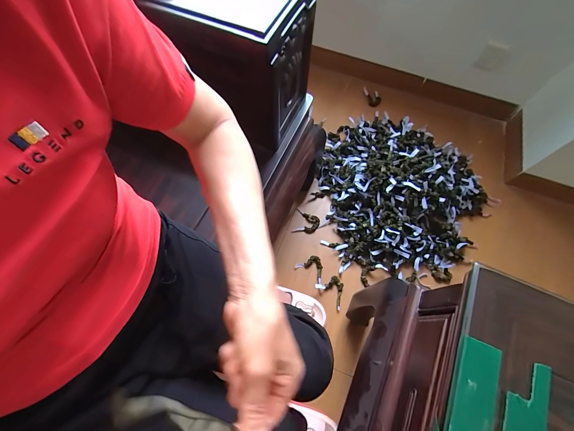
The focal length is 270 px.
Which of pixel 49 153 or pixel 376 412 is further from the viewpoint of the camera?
pixel 376 412

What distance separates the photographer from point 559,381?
283 mm

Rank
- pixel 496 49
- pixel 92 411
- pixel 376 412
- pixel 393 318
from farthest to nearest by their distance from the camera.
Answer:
pixel 496 49
pixel 393 318
pixel 376 412
pixel 92 411

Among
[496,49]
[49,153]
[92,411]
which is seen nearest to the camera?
[49,153]

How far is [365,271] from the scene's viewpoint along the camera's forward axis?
910mm

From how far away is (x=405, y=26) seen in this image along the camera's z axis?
2.539 ft

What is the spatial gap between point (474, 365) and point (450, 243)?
0.74 m

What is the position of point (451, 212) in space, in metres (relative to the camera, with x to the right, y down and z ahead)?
(0.570, -0.011, 0.923)

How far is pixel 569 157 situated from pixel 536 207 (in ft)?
0.69

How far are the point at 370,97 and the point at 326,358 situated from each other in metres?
1.08

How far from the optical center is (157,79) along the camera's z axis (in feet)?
0.73

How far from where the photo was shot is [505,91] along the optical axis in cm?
109.2

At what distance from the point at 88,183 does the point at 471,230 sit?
114.3 cm

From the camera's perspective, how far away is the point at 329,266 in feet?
3.01

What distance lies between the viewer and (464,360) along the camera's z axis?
290 mm

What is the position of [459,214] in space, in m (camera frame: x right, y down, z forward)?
(0.631, -0.004, 0.972)

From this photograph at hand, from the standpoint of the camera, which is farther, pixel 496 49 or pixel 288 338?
pixel 496 49

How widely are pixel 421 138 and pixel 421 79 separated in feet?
0.97

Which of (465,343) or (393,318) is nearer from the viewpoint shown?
(465,343)

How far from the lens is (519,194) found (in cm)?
99.1

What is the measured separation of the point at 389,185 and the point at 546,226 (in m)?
0.66

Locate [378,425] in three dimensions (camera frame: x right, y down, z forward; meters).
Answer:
(0.137, 0.314, 0.397)

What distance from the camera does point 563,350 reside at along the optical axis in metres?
0.29
